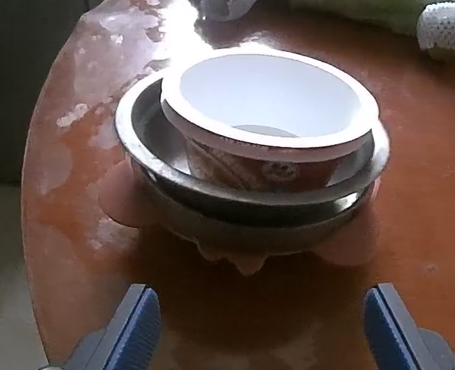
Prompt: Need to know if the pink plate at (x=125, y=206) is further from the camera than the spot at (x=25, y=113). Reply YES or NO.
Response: NO

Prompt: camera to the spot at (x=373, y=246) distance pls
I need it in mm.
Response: 217 mm from the camera.

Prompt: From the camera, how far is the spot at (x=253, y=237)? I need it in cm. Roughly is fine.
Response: Looks like 20 cm.

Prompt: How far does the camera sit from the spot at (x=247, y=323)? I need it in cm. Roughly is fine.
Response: It's about 22 cm away.

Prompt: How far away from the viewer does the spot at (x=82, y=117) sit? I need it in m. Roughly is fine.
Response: 0.33 m or so.

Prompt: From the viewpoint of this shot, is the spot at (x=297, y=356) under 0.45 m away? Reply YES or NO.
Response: YES

